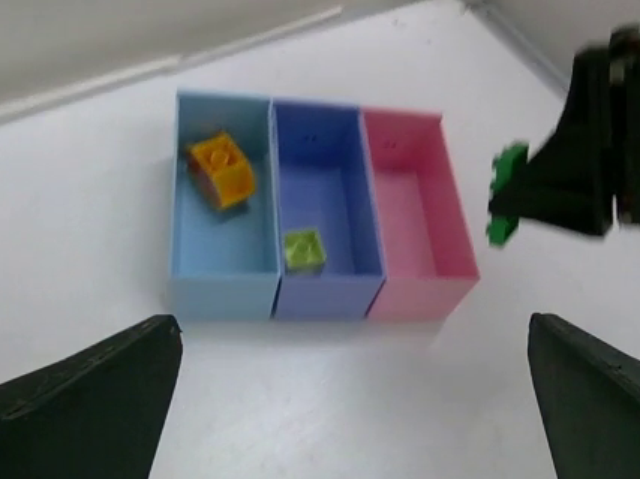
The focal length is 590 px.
Input: How much does the wrist need to advance for the fingertips to be even with the containers at (325, 297)? Report lengths in cm.
Output: Looks like 17.2 centimeters.
Input: I'm aiming for the containers at (325, 297): left or right from here?
Output: From what I can see, left.
